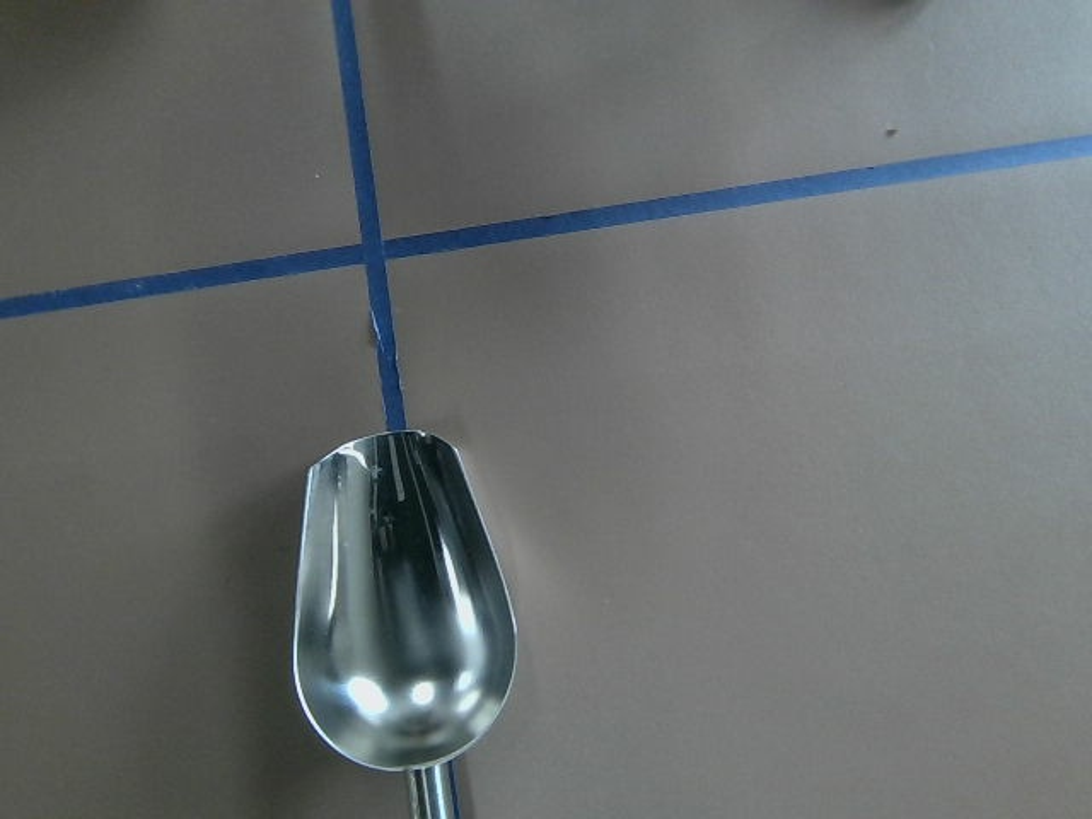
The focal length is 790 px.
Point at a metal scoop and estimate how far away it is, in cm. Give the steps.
Location: (403, 640)
Endpoints: (404, 432), (404, 770)
Apparent span = 770 - 432 = 338 px
Physical span ≈ 14.7 cm
Depth = focal length · physical span / apparent span = 790 · 14.7 / 338 = 34.4 cm
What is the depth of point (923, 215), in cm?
38.1
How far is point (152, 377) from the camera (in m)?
0.389
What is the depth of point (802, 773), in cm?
37.4
